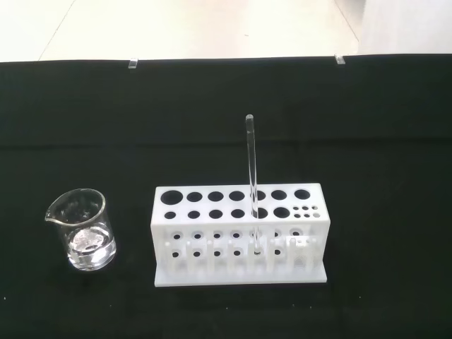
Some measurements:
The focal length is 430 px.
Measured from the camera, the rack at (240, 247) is 61.1 cm away.
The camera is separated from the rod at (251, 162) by 48.4 cm.
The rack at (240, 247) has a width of 13.2 cm.
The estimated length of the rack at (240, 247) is 22.7 cm.
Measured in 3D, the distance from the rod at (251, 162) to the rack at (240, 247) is 17.3 cm.
